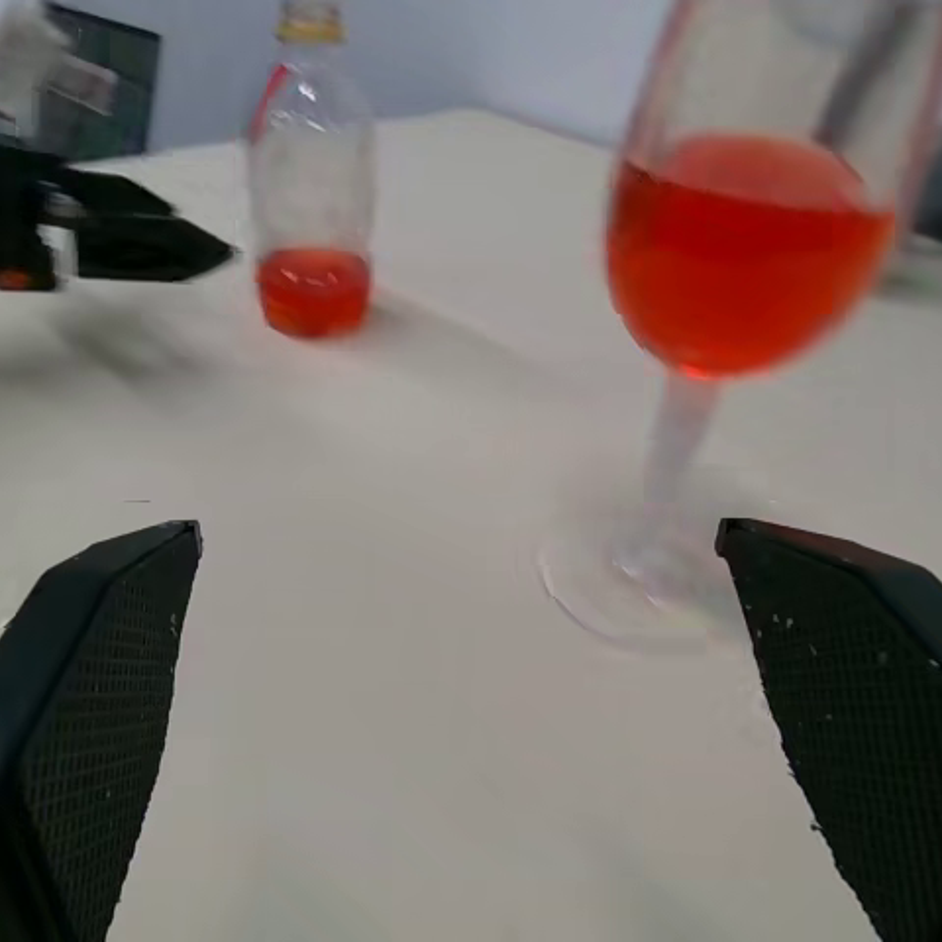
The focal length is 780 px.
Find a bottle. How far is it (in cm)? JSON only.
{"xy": [311, 136], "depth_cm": 35.1}
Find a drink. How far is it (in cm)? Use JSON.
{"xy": [316, 289], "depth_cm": 39.9}
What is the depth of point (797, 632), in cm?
8.6
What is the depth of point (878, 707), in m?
0.072
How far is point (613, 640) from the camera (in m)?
0.254
